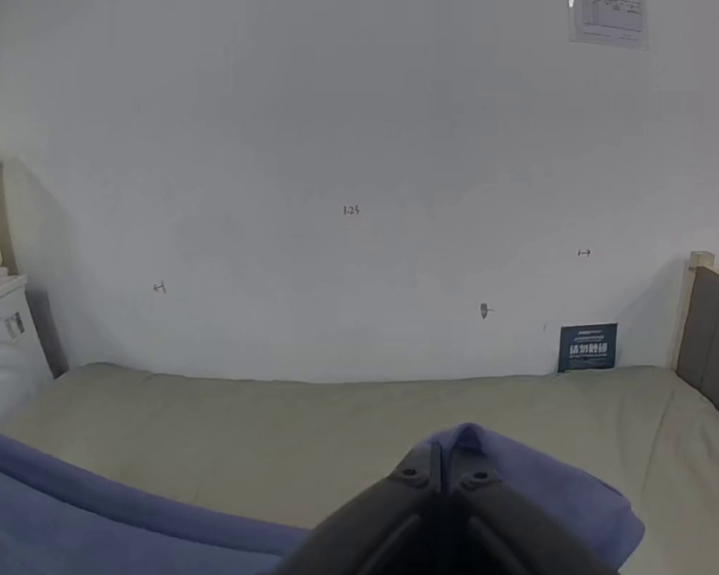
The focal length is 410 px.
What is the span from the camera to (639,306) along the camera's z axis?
962 millimetres

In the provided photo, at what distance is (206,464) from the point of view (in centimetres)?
82.7

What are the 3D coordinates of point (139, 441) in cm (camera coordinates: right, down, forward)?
(-56.9, 37.7, 90.3)

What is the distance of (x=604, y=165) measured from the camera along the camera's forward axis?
865mm

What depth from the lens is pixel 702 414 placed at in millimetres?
678

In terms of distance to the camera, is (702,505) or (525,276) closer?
(702,505)

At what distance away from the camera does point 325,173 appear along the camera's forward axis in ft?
3.31

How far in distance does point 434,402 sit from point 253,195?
711mm

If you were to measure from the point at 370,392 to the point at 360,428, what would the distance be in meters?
0.16

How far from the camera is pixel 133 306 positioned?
1.25 metres

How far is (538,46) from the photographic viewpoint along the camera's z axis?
80.5cm

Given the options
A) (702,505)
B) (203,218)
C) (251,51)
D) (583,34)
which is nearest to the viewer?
(702,505)

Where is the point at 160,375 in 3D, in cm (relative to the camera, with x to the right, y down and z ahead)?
(-65.3, 28.0, 122.8)

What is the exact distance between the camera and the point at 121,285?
123.8 cm

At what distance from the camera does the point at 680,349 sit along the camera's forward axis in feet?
2.85

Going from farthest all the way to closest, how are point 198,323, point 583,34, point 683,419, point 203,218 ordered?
point 198,323, point 203,218, point 583,34, point 683,419

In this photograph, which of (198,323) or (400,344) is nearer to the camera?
(400,344)

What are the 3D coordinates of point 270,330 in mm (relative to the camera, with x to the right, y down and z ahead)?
(-260, 123, 1174)

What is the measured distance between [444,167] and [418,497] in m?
0.95

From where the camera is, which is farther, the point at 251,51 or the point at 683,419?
the point at 251,51

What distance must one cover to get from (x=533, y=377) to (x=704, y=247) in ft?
2.11

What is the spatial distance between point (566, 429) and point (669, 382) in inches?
14.54

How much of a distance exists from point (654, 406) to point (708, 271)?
38.5 cm
